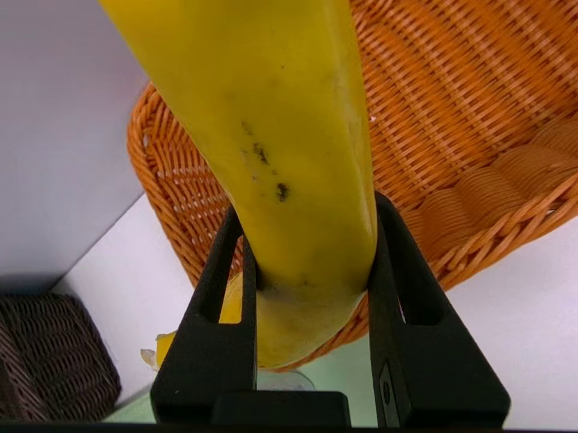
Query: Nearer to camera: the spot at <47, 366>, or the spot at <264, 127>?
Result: the spot at <264, 127>
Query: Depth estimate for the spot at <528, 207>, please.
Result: 16.2 cm
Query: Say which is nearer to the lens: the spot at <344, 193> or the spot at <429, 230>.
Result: the spot at <344, 193>
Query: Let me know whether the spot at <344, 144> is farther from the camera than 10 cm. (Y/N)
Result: N
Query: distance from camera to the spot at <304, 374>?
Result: 30.8 cm
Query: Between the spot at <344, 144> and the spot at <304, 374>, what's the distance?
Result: 27.4 cm
